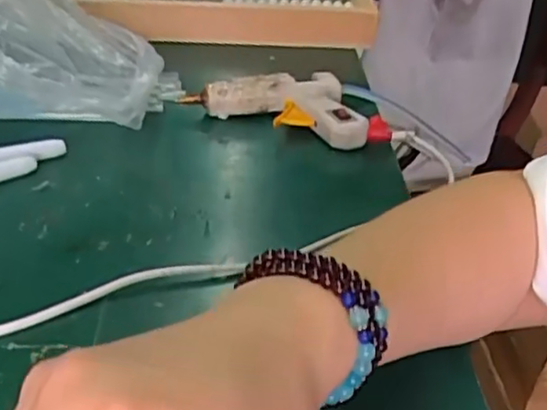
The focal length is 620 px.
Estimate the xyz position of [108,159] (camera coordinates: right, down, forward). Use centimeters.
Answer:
(-12.2, -3.1, 47.8)

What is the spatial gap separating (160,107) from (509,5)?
0.728 m

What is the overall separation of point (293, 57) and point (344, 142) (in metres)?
0.258

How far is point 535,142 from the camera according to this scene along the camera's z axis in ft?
4.726

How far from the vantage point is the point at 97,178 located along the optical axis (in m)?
0.451

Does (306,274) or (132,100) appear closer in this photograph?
(306,274)

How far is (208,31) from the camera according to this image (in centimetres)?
70.5

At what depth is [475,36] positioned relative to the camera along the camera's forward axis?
108.9cm

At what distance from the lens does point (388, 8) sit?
98.8 cm

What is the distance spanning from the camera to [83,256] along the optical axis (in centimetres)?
36.9

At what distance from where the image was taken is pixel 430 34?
3.482ft

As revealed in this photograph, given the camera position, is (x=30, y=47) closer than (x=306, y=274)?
No

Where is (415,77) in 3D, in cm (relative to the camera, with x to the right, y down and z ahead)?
(24.1, -20.8, 109.5)

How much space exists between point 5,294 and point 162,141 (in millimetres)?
207

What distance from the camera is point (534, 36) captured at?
1346 millimetres

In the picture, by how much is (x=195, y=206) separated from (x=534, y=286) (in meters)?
0.226

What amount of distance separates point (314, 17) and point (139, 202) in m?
0.363

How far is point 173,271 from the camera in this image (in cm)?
34.7

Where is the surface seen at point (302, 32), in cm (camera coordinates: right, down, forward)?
(3.2, -17.9, 70.6)

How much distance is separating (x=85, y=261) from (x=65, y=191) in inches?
3.32
